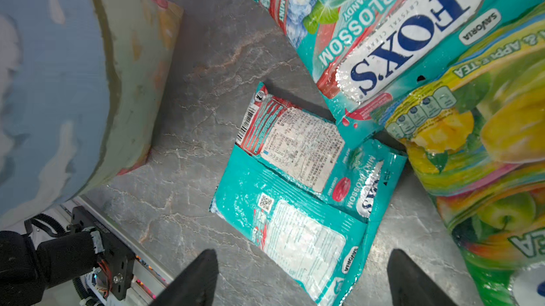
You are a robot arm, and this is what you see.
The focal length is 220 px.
Prompt: Is the teal packet @ (314, 236) more than 30 cm in width?
a. No b. Yes
Response: a

Prompt: Could you figure out which of the green packet @ (506, 130) and the teal packet @ (314, 236) is farther away?
a. the teal packet b. the green packet
Response: a

